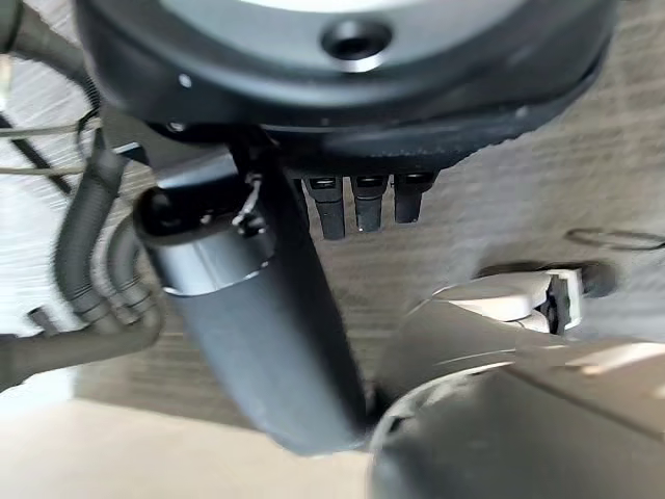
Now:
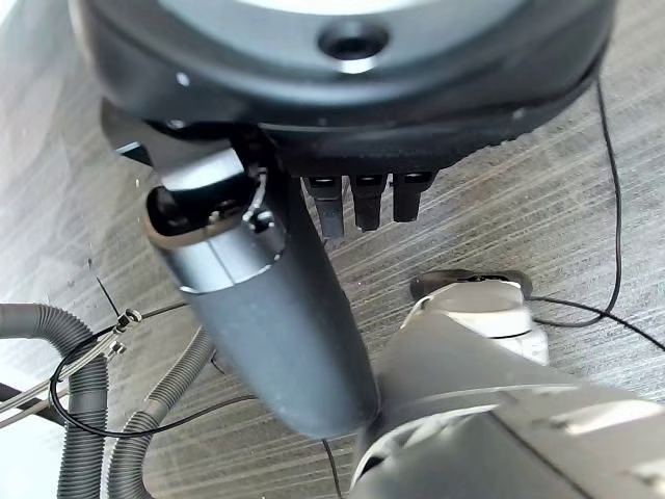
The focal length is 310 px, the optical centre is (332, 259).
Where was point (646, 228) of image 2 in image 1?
out of view
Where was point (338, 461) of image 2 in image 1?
hidden
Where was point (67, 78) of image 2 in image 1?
out of view
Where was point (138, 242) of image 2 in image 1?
hidden
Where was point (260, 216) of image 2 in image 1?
moved
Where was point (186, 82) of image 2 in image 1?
on the gripper
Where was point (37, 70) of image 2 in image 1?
out of view
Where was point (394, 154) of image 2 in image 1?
on the gripper
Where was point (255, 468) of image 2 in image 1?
hidden
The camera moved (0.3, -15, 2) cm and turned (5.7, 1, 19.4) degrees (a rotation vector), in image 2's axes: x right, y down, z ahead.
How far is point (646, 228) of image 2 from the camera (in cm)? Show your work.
Same point in image 1: out of view, so can't triangulate
Estimated depth ≈ 47.8 cm
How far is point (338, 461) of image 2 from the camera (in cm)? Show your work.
Same point in image 1: hidden, so can't triangulate
Estimated depth ≈ 68.2 cm
